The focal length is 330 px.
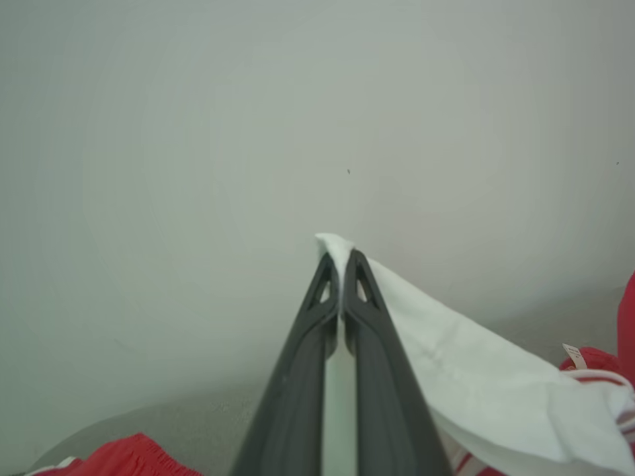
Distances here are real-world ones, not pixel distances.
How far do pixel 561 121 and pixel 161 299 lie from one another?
72.8 centimetres

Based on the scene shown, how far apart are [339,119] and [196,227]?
0.26 m

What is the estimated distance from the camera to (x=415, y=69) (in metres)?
0.48

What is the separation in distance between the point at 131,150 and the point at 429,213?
0.46 meters

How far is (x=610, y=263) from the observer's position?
0.62 metres

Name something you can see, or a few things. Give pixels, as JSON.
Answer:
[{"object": "garment", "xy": [442, 344]}]

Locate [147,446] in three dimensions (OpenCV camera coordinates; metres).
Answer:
(-0.128, 0.157, 0.250)

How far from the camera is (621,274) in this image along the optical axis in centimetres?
62.9

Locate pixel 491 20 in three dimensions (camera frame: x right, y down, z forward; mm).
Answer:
(273, -345, 479)

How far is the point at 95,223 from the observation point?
0.46m

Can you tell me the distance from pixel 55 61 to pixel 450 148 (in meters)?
0.57

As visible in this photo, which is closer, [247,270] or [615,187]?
[247,270]

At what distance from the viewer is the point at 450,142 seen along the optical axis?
0.51 meters

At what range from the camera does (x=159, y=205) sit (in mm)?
471

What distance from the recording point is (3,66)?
405 millimetres

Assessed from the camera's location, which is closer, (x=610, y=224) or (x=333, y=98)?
(x=333, y=98)

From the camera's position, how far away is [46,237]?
0.46m

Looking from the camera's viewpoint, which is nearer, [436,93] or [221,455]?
[221,455]
